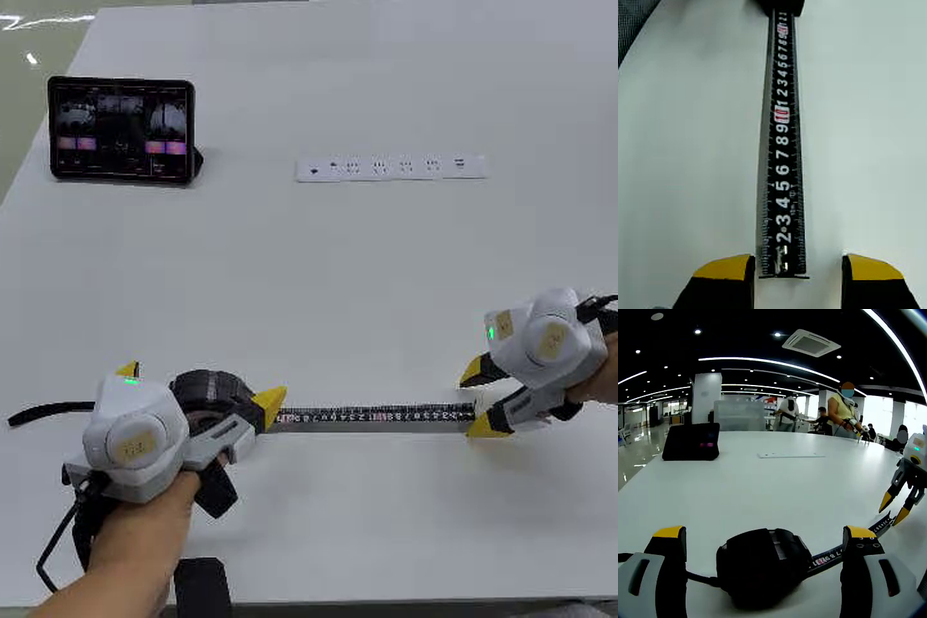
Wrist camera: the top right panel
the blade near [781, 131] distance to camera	15.7 centimetres
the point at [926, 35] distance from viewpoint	21.4 centimetres
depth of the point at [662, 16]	25.2 centimetres
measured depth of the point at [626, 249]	13.9 centimetres
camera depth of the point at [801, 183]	14.6 centimetres
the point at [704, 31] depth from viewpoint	22.6 centimetres
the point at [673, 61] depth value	20.9 centimetres
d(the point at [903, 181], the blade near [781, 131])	9.1 centimetres
